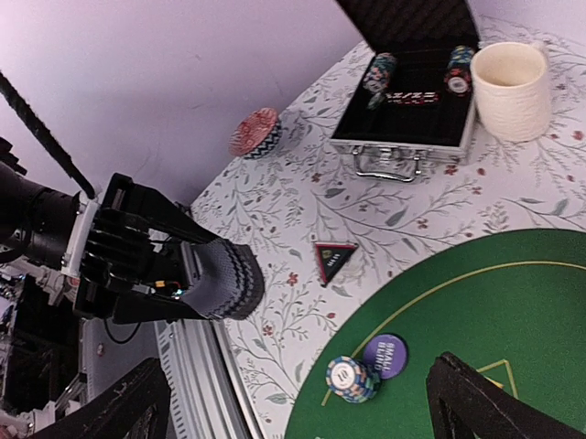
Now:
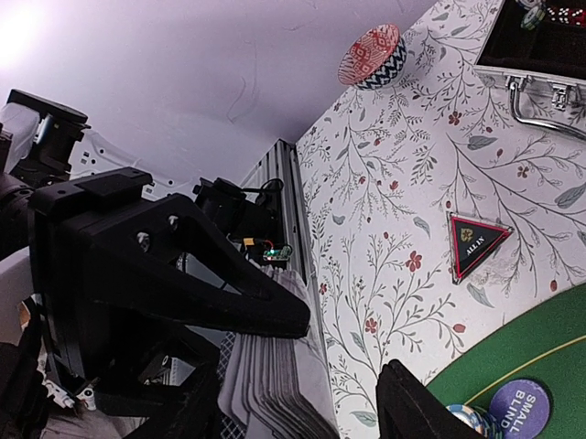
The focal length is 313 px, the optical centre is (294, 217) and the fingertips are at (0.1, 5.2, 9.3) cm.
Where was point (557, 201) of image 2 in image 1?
[386, 222]
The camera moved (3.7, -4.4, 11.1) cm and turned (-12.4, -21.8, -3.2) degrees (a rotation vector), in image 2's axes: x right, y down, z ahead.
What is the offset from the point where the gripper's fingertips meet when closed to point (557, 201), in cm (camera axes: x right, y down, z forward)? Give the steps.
In image 1: (386, 222)
Lens distortion: too large to triangulate
Depth by eye ≈ 18.4 cm
Right of the camera ≈ 20.5 cm
Down from the camera ≈ -1.3 cm
Offset = (right, down, depth) - fingertips = (20.5, -1.3, 18.4) - (0.1, 5.2, 9.3) = (20.4, -6.5, 9.1) cm
Between the fingers? no
